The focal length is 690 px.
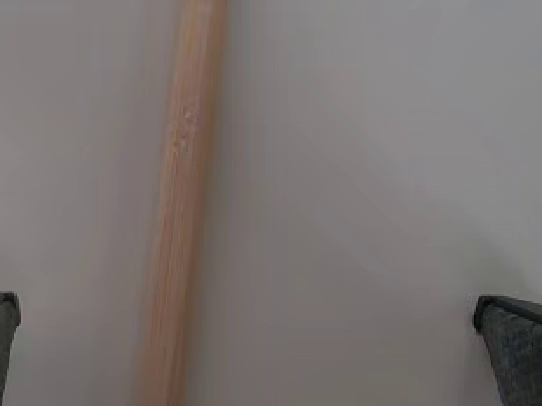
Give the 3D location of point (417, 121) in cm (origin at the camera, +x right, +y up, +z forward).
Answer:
(2.2, 1.2, 10.9)

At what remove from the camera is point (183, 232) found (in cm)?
10.0

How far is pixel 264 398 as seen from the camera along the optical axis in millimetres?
98

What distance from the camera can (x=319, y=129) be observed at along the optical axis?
107 mm

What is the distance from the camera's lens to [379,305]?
10.3cm

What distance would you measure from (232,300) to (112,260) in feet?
0.06

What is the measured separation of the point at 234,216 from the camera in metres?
0.10

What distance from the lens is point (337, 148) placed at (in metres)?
0.11

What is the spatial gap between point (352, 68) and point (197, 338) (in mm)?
47

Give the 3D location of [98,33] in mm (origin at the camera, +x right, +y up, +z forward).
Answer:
(-27, 27, 110)

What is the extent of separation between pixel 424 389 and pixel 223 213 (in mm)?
39

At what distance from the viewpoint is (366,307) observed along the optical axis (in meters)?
0.10

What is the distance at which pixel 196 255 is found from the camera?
0.10m

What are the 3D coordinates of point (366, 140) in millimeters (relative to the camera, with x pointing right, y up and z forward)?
(14, 9, 108)

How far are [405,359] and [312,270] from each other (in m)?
0.02

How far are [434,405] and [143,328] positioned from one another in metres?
0.04

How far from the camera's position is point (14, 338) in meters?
0.10
